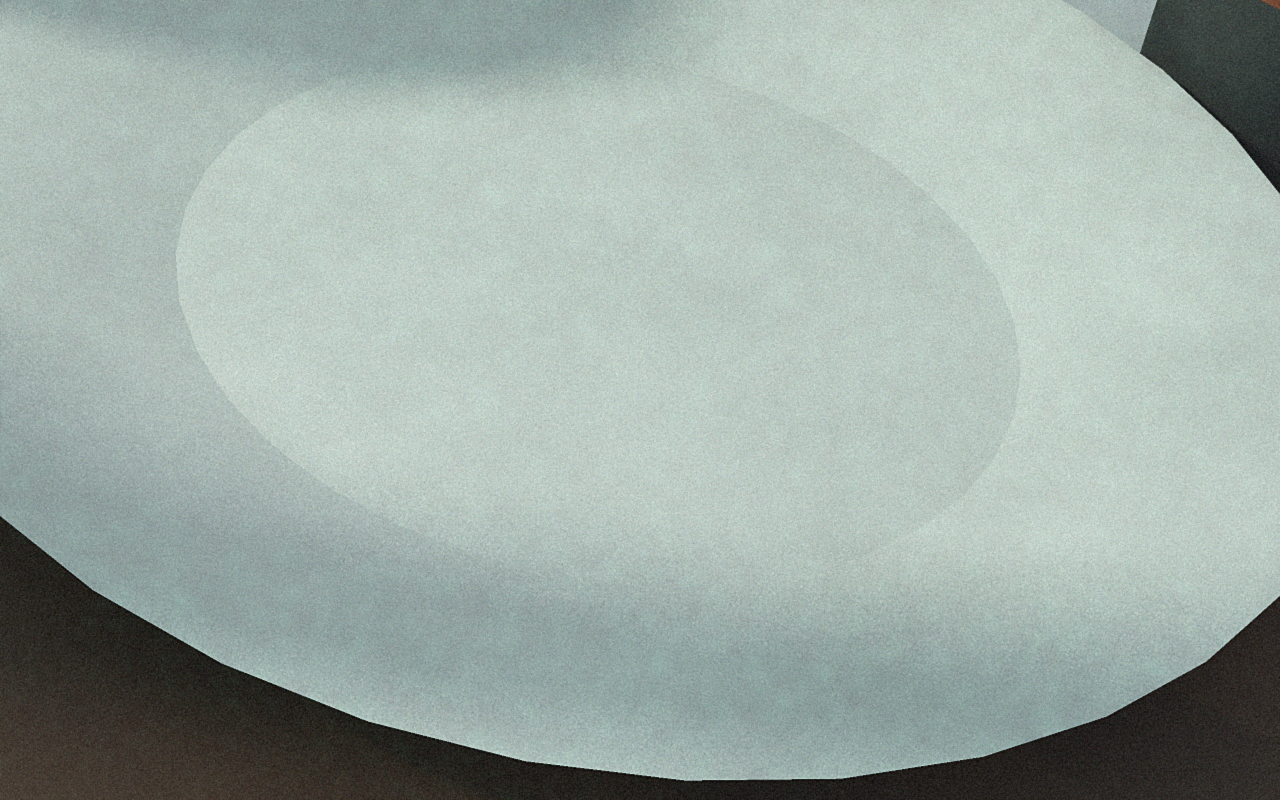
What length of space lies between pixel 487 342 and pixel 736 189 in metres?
0.07

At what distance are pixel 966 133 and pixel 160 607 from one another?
0.21 m

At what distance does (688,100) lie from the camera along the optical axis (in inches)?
22.01

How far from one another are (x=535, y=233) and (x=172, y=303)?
6.7 centimetres

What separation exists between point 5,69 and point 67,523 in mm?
117

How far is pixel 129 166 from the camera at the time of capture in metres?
0.51

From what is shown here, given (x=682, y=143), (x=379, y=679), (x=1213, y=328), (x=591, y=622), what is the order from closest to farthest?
(x=379, y=679), (x=591, y=622), (x=1213, y=328), (x=682, y=143)

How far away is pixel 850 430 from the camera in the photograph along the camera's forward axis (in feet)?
1.62

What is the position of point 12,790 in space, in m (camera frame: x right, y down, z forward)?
(-0.086, 0.053, 0.410)

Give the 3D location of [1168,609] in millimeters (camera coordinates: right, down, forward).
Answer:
(80, 32, 452)

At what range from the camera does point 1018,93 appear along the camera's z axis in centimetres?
56.3

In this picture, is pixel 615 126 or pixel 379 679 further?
pixel 615 126

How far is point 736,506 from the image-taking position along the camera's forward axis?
473mm

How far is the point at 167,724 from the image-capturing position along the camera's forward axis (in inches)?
16.69

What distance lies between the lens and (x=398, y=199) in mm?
521

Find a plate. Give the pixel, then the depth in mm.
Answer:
(643,364), 497 mm

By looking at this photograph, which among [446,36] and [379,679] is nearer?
[379,679]

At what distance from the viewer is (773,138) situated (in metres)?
0.55
